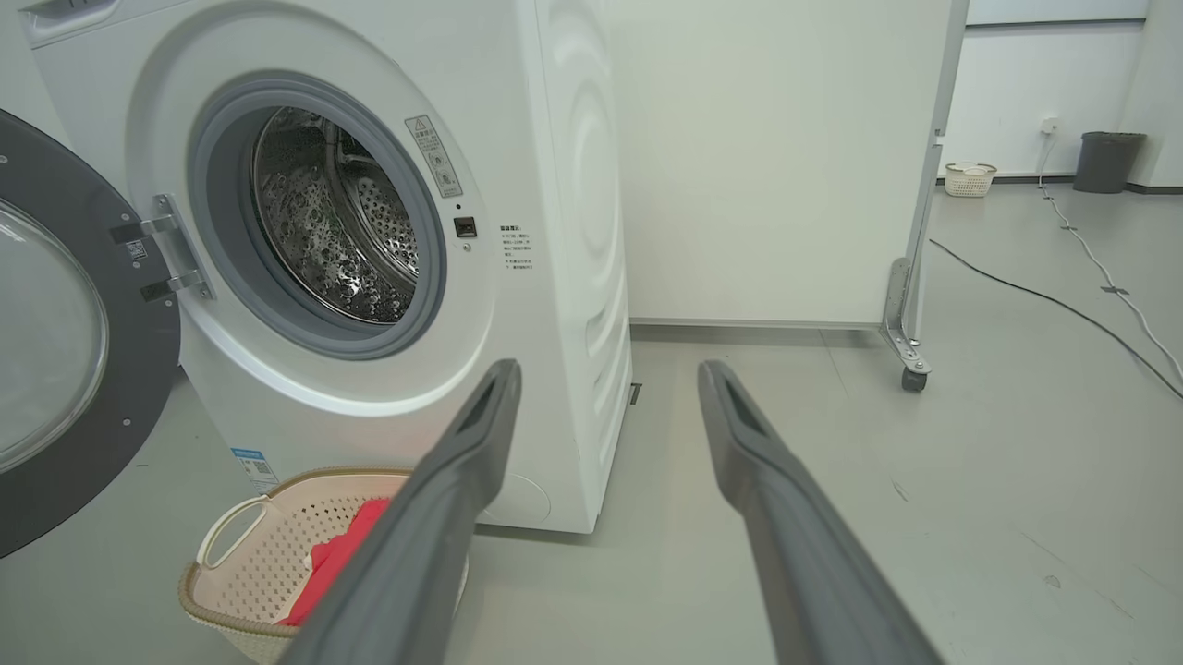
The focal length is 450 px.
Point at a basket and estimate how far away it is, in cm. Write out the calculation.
Pixel: (240, 589)
Endpoints: (218, 629), (335, 467)
Apparent size = √((335 − 218)² + (629 − 467)²) = 200 px
Real size ≈ 23.9 cm
Depth = focal length × real size ÷ apparent size = 450 × 23.9 ÷ 200 = 53.8 cm
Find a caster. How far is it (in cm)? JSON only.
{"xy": [913, 380], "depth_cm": 92.3}
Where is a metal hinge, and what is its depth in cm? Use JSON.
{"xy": [162, 227], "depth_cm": 54.8}
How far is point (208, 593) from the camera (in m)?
0.51
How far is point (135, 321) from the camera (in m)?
0.52
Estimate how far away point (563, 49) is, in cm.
48.1
